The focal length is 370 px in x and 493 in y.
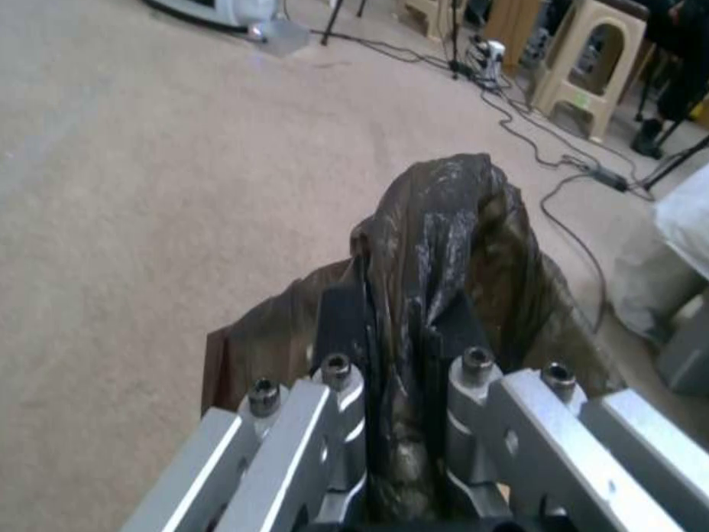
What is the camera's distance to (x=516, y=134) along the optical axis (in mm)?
1579

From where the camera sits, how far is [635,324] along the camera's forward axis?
834 millimetres

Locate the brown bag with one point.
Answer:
(439, 240)

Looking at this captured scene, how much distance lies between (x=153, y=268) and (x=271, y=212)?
240 millimetres

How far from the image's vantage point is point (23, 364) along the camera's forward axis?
1.420 ft

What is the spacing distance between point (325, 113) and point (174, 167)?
1.703 feet

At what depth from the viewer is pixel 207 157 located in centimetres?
80.8

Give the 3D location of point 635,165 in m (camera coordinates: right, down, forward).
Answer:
(1.345, -0.361, 1.781)

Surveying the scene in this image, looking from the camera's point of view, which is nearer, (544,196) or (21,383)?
(21,383)

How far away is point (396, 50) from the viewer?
1.91m

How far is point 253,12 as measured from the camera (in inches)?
53.58

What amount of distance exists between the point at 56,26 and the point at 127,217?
0.70 meters

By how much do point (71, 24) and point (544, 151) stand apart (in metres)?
1.66

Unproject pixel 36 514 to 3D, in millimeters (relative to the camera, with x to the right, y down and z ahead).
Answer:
(-302, 177, 351)

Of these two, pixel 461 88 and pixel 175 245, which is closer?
pixel 175 245

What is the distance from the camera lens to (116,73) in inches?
36.42

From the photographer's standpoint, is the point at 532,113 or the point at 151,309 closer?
the point at 151,309

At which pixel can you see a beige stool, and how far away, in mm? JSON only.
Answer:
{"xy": [592, 64], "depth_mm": 1869}

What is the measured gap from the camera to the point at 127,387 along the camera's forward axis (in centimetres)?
45.0
